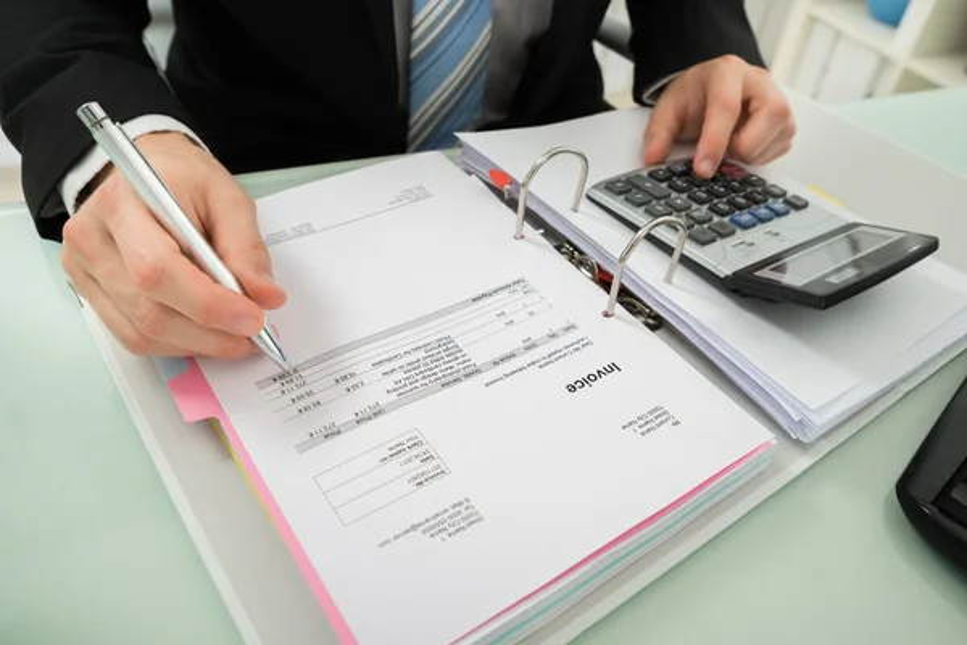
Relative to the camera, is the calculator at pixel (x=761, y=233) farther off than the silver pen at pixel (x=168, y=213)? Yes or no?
yes

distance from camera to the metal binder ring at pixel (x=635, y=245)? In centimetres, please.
39.6 centimetres

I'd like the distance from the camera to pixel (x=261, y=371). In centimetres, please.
36.2 centimetres

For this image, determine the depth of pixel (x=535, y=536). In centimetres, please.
31.5 centimetres

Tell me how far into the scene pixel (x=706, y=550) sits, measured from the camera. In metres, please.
0.344 metres

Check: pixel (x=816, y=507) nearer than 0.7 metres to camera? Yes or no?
yes

